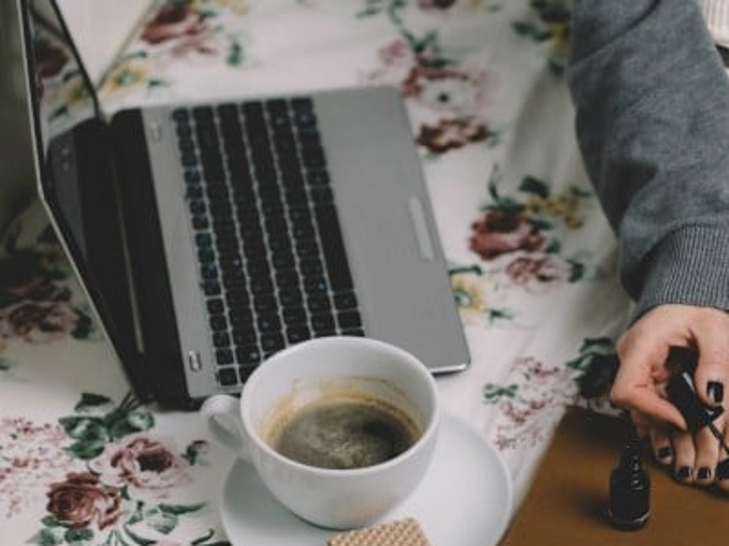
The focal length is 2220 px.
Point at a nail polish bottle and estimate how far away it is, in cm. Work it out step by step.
Pixel: (627, 492)
Edge pixels: (626, 528), (631, 443)
Apparent span = √((631 - 626)² + (528 - 443)²) = 85 px
Real span ≈ 5.0 cm
Distance = focal length · real span / apparent span = 2220 · 5.0 / 85 = 130.6 cm
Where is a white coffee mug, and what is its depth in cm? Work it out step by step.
Pixel: (308, 386)
Edge pixels: (201, 412), (436, 434)
Apparent span = √((436 - 201)² + (434 - 412)²) = 236 px
Real span ≈ 13.7 cm
Distance = focal length · real span / apparent span = 2220 · 13.7 / 236 = 128.9 cm
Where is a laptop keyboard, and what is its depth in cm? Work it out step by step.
Pixel: (263, 230)
Edge pixels: (245, 102), (281, 346)
Apparent span = √((281 - 245)² + (346 - 102)²) = 247 px
Real span ≈ 16.5 cm
Distance = focal length · real span / apparent span = 2220 · 16.5 / 247 = 148.3 cm
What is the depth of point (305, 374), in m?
1.31
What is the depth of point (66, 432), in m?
1.39
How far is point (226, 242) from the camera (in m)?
1.47
